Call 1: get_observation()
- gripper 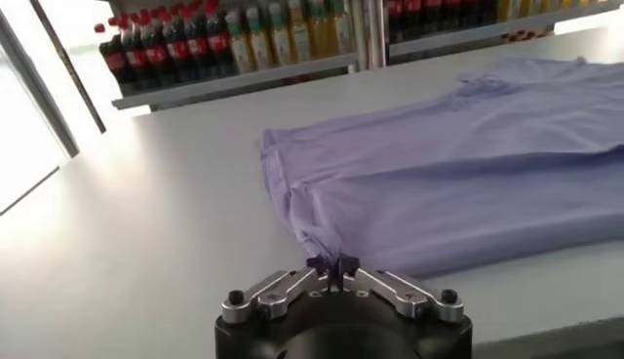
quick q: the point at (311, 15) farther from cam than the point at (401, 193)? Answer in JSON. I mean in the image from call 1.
{"answer": true}
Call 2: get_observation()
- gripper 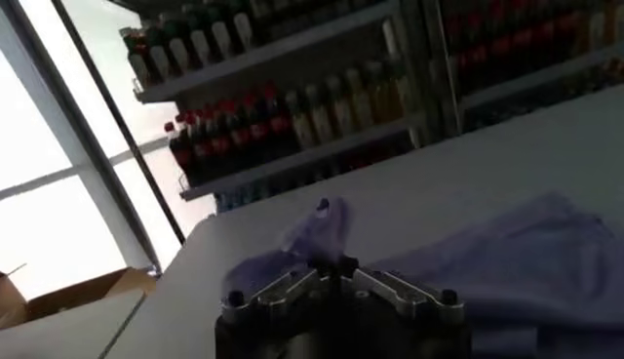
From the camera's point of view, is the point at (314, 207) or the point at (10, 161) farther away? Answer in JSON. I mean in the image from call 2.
{"answer": "point at (10, 161)"}
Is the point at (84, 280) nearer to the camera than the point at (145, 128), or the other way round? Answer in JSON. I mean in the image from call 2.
{"answer": "point at (145, 128)"}
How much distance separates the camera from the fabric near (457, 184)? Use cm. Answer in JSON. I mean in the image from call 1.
{"answer_cm": 28.7}
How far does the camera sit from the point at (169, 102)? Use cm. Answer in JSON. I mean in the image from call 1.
{"answer_cm": 140.1}
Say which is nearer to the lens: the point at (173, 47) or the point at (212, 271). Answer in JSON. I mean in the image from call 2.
{"answer": "point at (212, 271)"}
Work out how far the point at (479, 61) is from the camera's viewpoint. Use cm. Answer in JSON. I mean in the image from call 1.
{"answer_cm": 61.6}
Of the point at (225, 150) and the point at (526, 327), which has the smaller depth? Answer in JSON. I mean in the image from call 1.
{"answer": "point at (526, 327)"}
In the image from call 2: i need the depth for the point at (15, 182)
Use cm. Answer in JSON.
{"answer_cm": 183.6}
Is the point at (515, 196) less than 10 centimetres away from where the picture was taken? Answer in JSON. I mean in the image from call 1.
{"answer": false}
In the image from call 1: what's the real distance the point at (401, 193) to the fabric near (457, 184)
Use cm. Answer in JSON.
{"answer_cm": 5.2}
